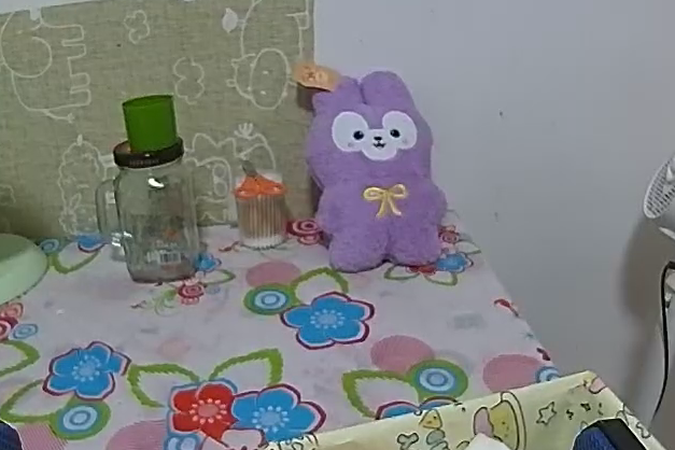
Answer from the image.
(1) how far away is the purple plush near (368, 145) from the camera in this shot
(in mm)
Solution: 683 millimeters
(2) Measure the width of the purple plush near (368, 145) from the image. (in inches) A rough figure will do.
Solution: 5 inches
